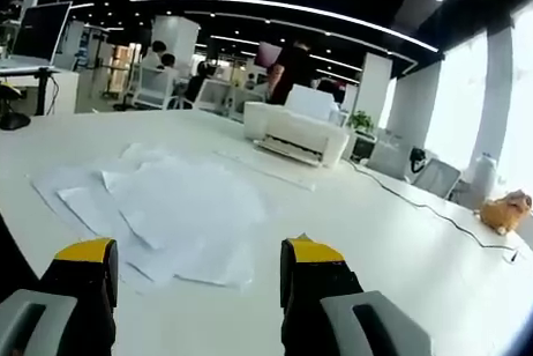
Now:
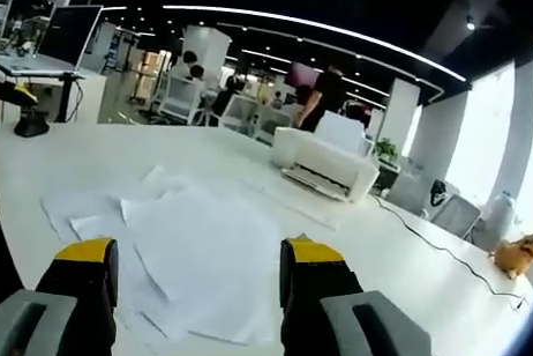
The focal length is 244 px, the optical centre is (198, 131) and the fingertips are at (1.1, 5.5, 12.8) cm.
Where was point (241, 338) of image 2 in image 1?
[224, 280]
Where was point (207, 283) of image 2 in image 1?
[187, 235]
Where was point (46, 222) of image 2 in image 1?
[37, 196]
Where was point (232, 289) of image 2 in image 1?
[213, 239]
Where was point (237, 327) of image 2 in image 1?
[219, 271]
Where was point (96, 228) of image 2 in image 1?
[83, 197]
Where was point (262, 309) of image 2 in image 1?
[243, 255]
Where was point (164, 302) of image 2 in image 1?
[147, 249]
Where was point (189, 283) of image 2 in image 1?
[171, 235]
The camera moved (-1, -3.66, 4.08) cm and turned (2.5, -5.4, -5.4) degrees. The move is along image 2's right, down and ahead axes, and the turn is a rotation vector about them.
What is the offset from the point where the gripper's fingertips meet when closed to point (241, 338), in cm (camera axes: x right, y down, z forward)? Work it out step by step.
Same point in image 1: (224, 280)
Lens distortion: too large to triangulate
Estimated depth ~ 18.5 cm
Right of the camera ~ 4.6 cm
Down from the camera ~ 21.8 cm
Offset = (right, down, depth) - fingertips = (4.6, 21.8, 18.5) - (1.1, 5.5, 12.8) = (3.5, 16.3, 5.7) cm
Is that point where the fingertips would close? no
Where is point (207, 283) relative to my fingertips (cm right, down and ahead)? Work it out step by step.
Same point in image 1: (187, 235)
Lens distortion: too large to triangulate
Estimated depth ~ 26.1 cm
Right of the camera ~ 1.1 cm
Down from the camera ~ 18.9 cm
Offset = (right, down, depth) - fingertips = (1.1, 18.9, 26.1) - (1.1, 5.5, 12.8) = (0.0, 13.4, 13.3) cm
Is that point where the fingertips would close? no
